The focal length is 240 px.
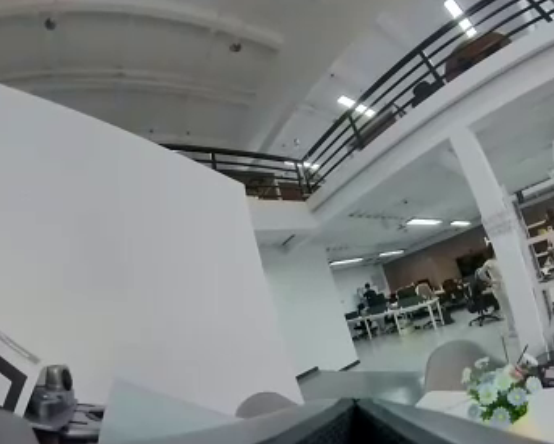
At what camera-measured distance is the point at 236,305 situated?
127.3 centimetres

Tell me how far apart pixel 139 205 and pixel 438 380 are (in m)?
1.653

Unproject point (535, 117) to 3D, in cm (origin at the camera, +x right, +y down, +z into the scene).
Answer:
(289.2, -153.7, 188.4)

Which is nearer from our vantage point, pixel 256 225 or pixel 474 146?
pixel 474 146

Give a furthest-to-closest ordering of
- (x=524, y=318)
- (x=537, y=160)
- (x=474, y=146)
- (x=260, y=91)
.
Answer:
(x=260, y=91)
(x=537, y=160)
(x=474, y=146)
(x=524, y=318)

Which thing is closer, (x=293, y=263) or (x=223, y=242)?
(x=223, y=242)

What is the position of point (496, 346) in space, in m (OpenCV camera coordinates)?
(2.911, 1.587, 2.096)

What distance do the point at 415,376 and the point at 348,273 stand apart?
12.606 ft

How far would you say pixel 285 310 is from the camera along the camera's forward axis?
4.360m

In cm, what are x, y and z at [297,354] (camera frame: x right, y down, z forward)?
(28.3, 238.1, 402.4)

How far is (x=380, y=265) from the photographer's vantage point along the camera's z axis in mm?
6275

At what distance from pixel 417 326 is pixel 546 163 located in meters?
4.705

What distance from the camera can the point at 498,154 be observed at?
8.742ft

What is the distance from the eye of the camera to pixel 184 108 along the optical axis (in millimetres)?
5902

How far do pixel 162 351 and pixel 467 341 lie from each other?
4.547 ft

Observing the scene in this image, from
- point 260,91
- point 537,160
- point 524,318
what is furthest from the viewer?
point 260,91

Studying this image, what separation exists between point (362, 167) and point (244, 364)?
2.558 meters

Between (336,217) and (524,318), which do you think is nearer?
(524,318)

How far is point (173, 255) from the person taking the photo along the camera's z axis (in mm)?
1252

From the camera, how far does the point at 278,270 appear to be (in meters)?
4.709

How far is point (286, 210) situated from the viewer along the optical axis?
3.714m

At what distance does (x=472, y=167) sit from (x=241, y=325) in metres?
2.302

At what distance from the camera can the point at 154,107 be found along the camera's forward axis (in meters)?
5.636
